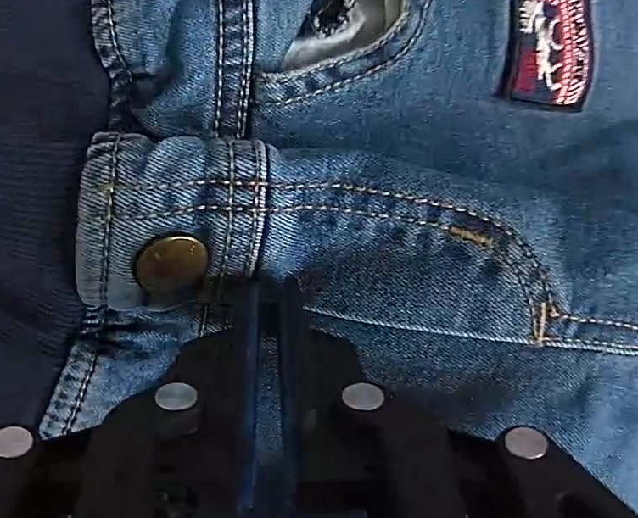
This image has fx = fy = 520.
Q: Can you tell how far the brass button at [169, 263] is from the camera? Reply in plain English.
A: Roughly 11 centimetres from the viewpoint.
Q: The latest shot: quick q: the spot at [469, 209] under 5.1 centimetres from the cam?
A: no
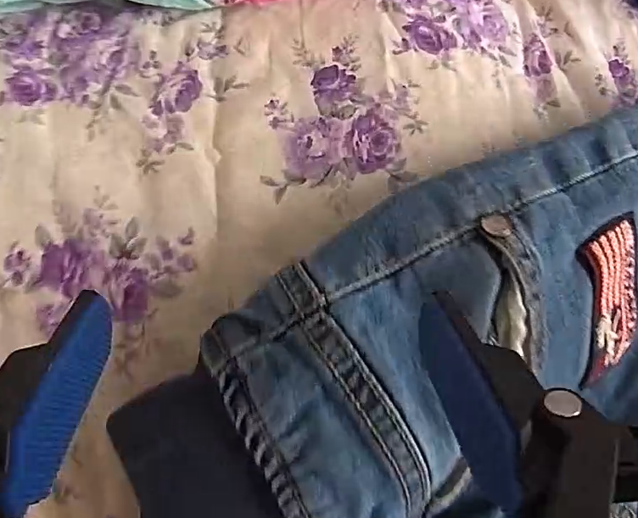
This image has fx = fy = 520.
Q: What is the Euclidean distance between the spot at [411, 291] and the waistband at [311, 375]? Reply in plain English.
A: Looks like 3 centimetres.
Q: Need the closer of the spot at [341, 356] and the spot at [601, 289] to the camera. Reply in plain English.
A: That would be the spot at [341, 356].
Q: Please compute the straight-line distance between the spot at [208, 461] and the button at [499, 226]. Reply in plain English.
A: Just about 11 centimetres.
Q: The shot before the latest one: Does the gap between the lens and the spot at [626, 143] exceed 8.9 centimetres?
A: yes
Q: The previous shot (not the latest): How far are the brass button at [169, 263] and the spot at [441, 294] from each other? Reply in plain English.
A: About 6 centimetres.
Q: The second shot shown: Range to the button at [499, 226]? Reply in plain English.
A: It's roughly 15 centimetres from the lens.
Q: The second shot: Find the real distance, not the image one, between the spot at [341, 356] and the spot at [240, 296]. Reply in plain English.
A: My estimate is 5 centimetres.
